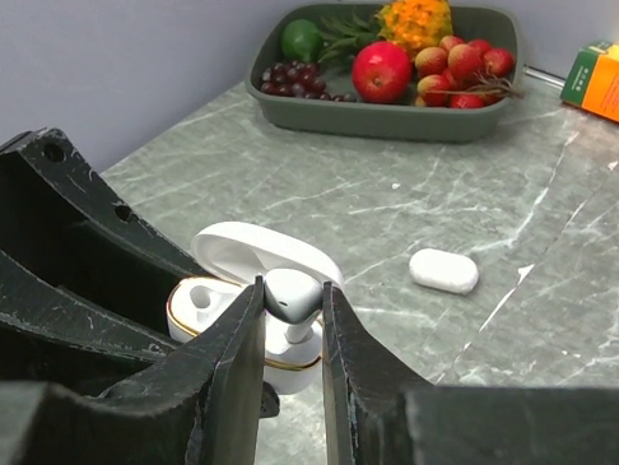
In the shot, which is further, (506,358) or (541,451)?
(506,358)

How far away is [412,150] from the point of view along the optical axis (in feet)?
2.083

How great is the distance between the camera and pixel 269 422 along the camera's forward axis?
0.437 metres

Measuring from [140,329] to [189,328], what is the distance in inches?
0.64

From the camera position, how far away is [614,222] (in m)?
0.530

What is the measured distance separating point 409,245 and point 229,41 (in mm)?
450

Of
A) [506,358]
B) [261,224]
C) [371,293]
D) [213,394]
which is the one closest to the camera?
[213,394]

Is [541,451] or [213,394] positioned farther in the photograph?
[213,394]

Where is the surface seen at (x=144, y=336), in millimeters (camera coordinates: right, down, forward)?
(-52, 33, 159)

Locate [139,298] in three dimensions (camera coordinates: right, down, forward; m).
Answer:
(-0.066, 0.026, 0.194)

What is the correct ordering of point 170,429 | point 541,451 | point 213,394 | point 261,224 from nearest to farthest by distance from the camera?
point 541,451 → point 170,429 → point 213,394 → point 261,224

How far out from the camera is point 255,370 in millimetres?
131

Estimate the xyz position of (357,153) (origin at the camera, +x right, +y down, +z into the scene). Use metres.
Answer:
(0.061, -0.101, 0.643)

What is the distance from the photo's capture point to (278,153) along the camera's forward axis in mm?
662

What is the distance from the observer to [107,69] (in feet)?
2.149

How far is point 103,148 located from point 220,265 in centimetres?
60.6

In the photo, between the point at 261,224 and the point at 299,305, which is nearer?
the point at 299,305

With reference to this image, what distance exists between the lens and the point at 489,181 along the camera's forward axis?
0.587 m

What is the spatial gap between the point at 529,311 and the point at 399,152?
0.257 m

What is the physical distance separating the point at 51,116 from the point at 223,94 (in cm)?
24.5

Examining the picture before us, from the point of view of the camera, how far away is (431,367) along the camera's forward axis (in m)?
0.452

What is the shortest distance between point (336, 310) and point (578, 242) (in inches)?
18.97

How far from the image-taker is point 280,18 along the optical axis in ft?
2.484
